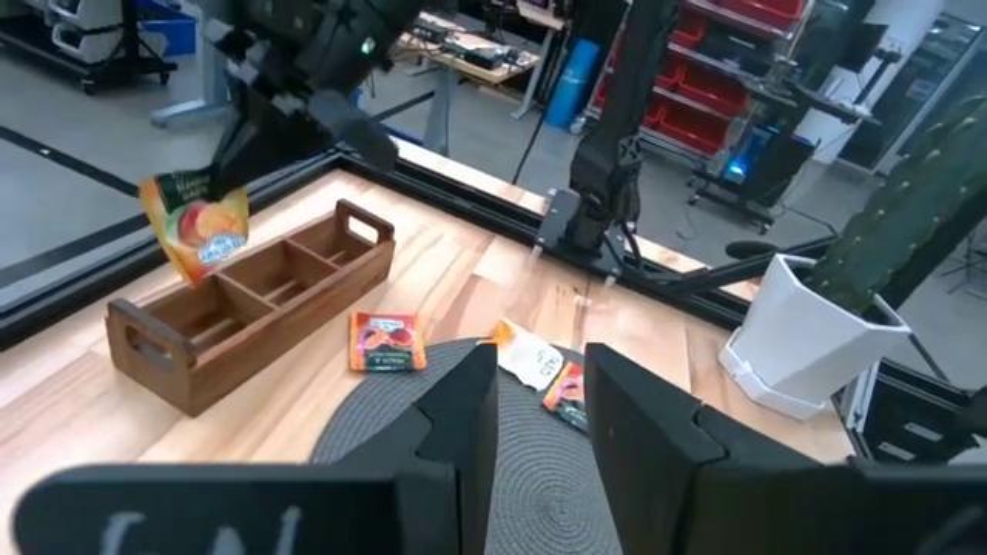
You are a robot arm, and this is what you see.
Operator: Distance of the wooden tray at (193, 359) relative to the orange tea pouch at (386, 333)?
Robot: 17.2cm
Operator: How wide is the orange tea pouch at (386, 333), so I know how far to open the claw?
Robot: 6.6cm
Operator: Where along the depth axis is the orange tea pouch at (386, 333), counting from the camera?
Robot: 46.6cm
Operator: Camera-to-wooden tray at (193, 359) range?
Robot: 32.3cm
